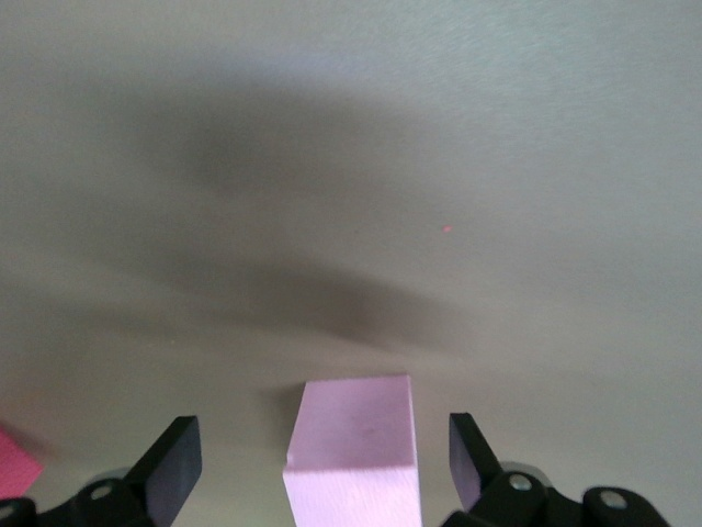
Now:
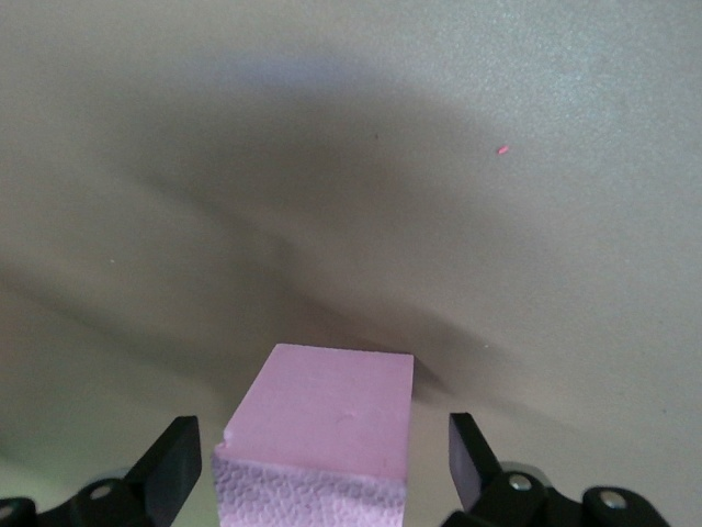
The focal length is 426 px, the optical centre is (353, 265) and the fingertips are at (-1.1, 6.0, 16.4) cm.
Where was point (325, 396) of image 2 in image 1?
[353, 420]
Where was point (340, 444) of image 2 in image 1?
[367, 451]
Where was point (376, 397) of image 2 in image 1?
[389, 414]
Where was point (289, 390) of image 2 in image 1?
[327, 419]
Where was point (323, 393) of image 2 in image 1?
[351, 417]
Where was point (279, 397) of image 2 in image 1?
[318, 424]
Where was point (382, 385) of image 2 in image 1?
[390, 403]
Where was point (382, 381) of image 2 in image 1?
[390, 400]
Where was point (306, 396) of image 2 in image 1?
[340, 422]
